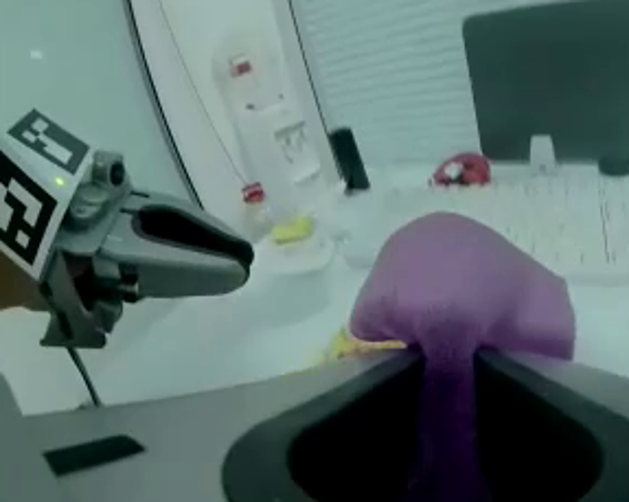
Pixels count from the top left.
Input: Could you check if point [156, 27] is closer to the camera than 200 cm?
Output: yes
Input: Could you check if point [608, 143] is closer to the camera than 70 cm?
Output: yes
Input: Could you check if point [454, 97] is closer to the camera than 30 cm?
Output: no
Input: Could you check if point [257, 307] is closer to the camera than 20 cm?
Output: no
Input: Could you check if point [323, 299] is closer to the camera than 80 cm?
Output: yes
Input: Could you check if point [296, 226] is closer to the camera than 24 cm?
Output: no
